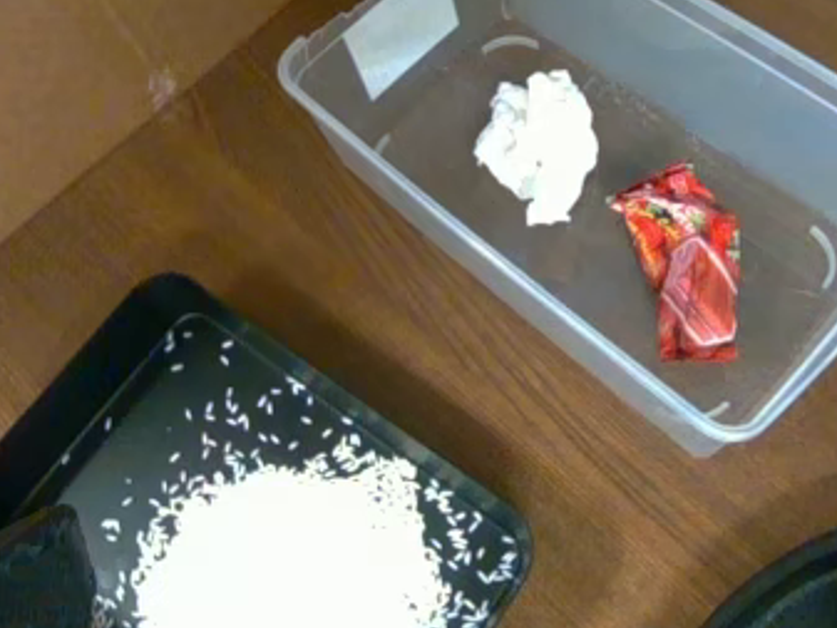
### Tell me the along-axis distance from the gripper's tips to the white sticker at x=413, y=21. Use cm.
I'd say 44.6 centimeters.

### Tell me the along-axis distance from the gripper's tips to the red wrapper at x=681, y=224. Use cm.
I'd say 34.3 centimeters.

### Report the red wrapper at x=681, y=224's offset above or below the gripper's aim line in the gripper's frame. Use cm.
You'd move 10.8 centimeters down.

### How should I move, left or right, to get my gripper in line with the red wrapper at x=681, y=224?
Should be right.

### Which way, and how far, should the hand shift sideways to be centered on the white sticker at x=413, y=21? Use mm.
My estimate is 50 millimeters left.

